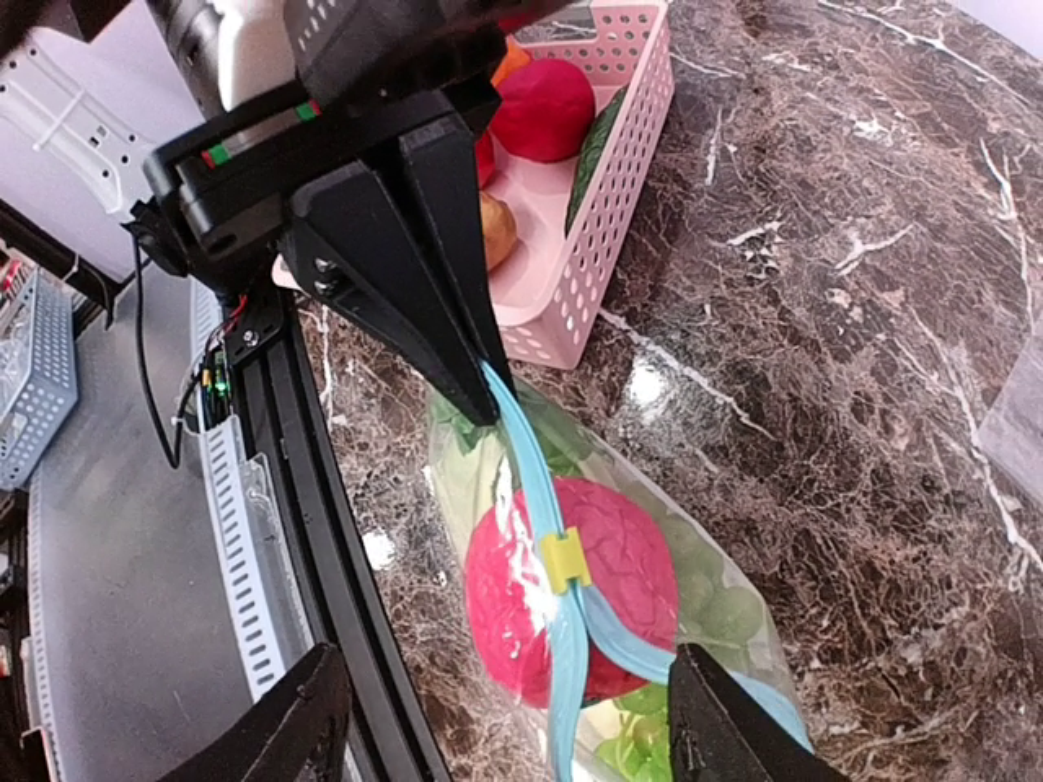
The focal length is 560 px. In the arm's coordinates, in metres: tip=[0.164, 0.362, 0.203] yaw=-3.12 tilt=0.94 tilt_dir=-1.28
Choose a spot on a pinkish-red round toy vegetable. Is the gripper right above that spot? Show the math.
Pinkish-red round toy vegetable: at (545, 118)
Spot straight below the gripper: (554, 667)
Offset right in the image ≈ -0.022 m
Offset up in the image ≈ 0.338 m
Image right, in the arm's axes = (cos(yaw), sin(yaw)) = (cos(-3.12), sin(-3.12)) = (-1.000, -0.022)
Image up, in the arm's axes = (-sin(yaw), cos(yaw)) = (0.022, -1.000)
Move = offset right × image right + offset up × image up = -0.022 × (-1.000, -0.022) + 0.338 × (0.022, -1.000) = (0.029, -0.338) m
New position = tip + move = (0.164, 0.362) + (0.029, -0.338) = (0.193, 0.024) m
Length of the move = √(0.029² + (-0.338)²) = 0.339 m
Lined up (within 0.02 m)? 0.339 ≥ 0.02, so no
